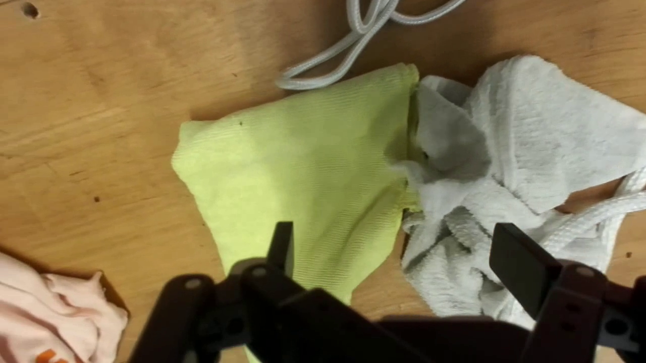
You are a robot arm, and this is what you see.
Report the depth value at the spot at (397, 175). Tell me briefly. Answer: The depth is 26.5 cm.
How far off is the spot at (303, 60) from the spot at (165, 50)? Tell me briefly. Answer: It comes to 9.3 cm.
How far apart, point to point, are the spot at (527, 199) and the spot at (397, 175)? Tell me briefly. Answer: Around 9.6 cm, point to point.
Estimate depth: the spot at (303, 60). Tell me briefly. Answer: Looks like 25.3 cm.
In this image, which is closer: the spot at (553, 330) or the spot at (165, 50)? Tell me briefly. Answer: The spot at (553, 330) is closer.
How far does the spot at (287, 165) lie from the point of view of this shot? Tell me briefly. Answer: Close to 26.8 cm.
How much farther from the camera is the spot at (408, 237) than the spot at (527, 199)? Tell me briefly. Answer: The spot at (408, 237) sits 4.6 cm further back.
How far are the spot at (408, 237) and the spot at (553, 330) from each other? Tell me briefly. Answer: Around 23.2 cm, point to point.
